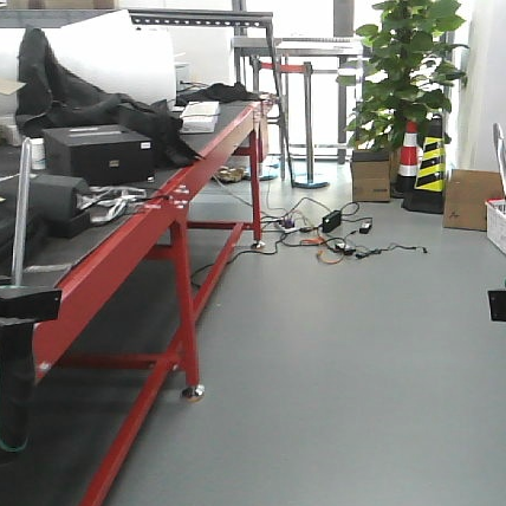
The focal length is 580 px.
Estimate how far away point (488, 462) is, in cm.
180.5
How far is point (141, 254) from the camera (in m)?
1.447
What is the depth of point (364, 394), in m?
2.092
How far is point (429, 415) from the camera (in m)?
1.994
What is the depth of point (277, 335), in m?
2.450
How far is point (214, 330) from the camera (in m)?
2.438
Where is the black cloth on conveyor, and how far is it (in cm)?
(52, 89), 219.4 cm
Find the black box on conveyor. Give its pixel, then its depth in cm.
(103, 154), 164.8 cm
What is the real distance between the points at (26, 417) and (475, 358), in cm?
207.2
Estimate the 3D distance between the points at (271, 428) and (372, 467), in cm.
36.5
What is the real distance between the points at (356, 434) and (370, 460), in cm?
9.6
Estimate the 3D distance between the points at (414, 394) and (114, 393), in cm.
111.4
